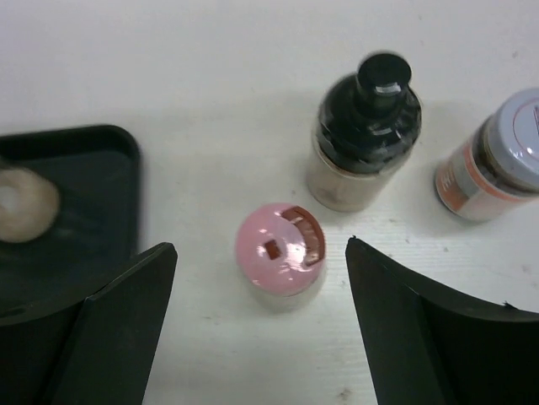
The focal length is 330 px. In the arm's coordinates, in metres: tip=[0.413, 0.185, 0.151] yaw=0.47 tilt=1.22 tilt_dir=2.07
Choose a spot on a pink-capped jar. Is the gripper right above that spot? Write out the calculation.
Pink-capped jar: pixel (280, 240)
Spot straight below the gripper: (264, 256)
Error right in the picture ≈ 0.009 m
Error up in the picture ≈ 0.008 m
Picture right, in the arm's axes = (cos(yaw), sin(yaw)) = (cos(0.47), sin(0.47)) = (0.892, 0.453)
Picture up, in the arm's axes = (-sin(yaw), cos(yaw)) = (-0.453, 0.892)
Move = error right * picture right + error up * picture up = 0.009 * (0.892, 0.453) + 0.008 * (-0.453, 0.892) = (0.004, 0.011) m
New position = tip + move = (0.413, 0.185) + (0.004, 0.011) = (0.417, 0.196) m
Length of the move = sqrt(0.004^2 + 0.011^2) = 0.012 m
Lined up (within 0.02 m)? 0.012 < 0.02, so yes
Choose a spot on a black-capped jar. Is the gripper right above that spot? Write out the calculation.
Black-capped jar: pixel (367, 126)
Spot straight below the gripper: (264, 256)
Error right in the picture ≈ 0.057 m
Error up in the picture ≈ 0.065 m
Picture right, in the arm's axes = (cos(yaw), sin(yaw)) = (cos(0.47), sin(0.47)) = (0.892, 0.453)
Picture up, in the arm's axes = (-sin(yaw), cos(yaw)) = (-0.453, 0.892)
Move = error right * picture right + error up * picture up = 0.057 * (0.892, 0.453) + 0.065 * (-0.453, 0.892) = (0.021, 0.084) m
New position = tip + move = (0.413, 0.185) + (0.021, 0.084) = (0.434, 0.269) m
Length of the move = sqrt(0.021^2 + 0.084^2) = 0.087 m
Lined up (within 0.02 m)? 0.087 >= 0.02, so no
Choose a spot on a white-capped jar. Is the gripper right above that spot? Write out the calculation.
White-capped jar: pixel (489, 176)
Spot straight below the gripper: (264, 256)
Error right in the picture ≈ 0.141 m
Error up in the picture ≈ 0.054 m
Picture right, in the arm's axes = (cos(yaw), sin(yaw)) = (cos(0.47), sin(0.47)) = (0.892, 0.453)
Picture up, in the arm's axes = (-sin(yaw), cos(yaw)) = (-0.453, 0.892)
Move = error right * picture right + error up * picture up = 0.141 * (0.892, 0.453) + 0.054 * (-0.453, 0.892) = (0.101, 0.112) m
New position = tip + move = (0.413, 0.185) + (0.101, 0.112) = (0.514, 0.297) m
Length of the move = sqrt(0.101^2 + 0.112^2) = 0.151 m
Lined up (within 0.02 m)? 0.151 >= 0.02, so no
